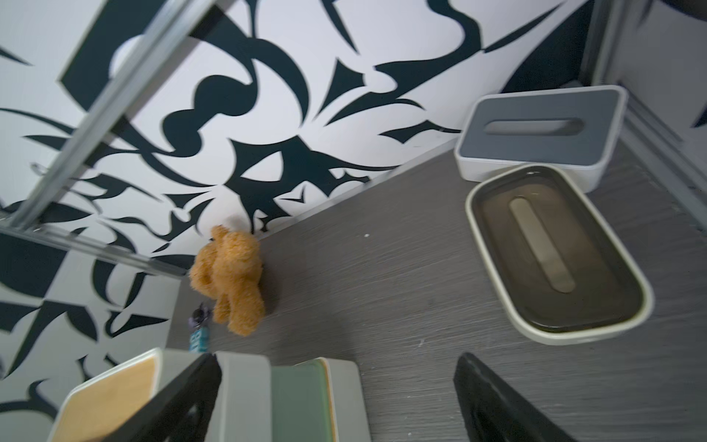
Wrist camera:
Q1. Tell me whether the grey-lidded box at <535, 130> is left or right of the end effector.
[1] right
[2] left
A1. [1] right

Q2. Ignoring left-right and up-down, how far ahead of the fingers along the approach axis is the grey-lidded box at <535, 130>?
[1] 31.6 cm
[2] 17.7 cm
A2. [1] 31.6 cm

Q3. Robot, how far up or down in your own frame do you need to shift to line up with the grey-lidded box at <535, 130>?
[1] up 4.0 cm
[2] down 4.0 cm
A3. [1] up 4.0 cm

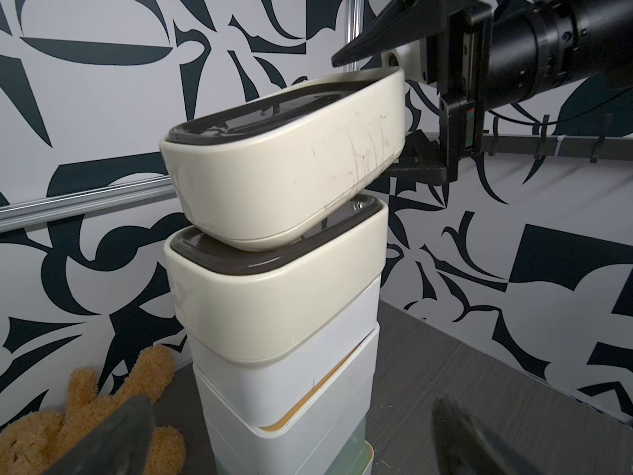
Q4. Ignoring left-right and up-down, how far ahead of the fingers along the approach axis is the top cream box at <288, 169>?
[1] 10.1 cm
[2] 14.8 cm
A4. [1] 10.1 cm

Q5. Robot, how far up or down in your own frame do you need to shift to line up with the top cream box at <288, 169>?
[1] down 5.2 cm
[2] up 5.2 cm
A5. [2] up 5.2 cm

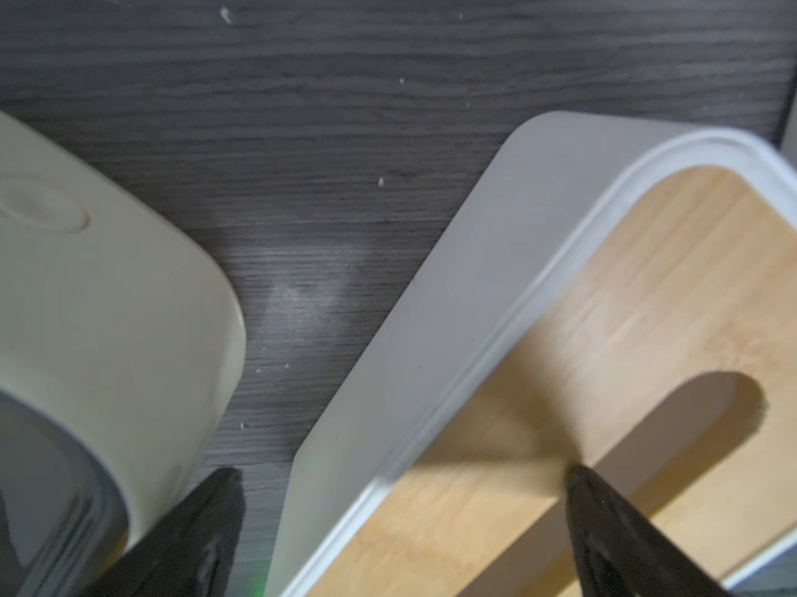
Q6. Robot, how far up or down in your own frame do you need to shift to line up with the cream box at <21, 282>?
[1] down 5.6 cm
[2] up 5.6 cm
A6. [2] up 5.6 cm

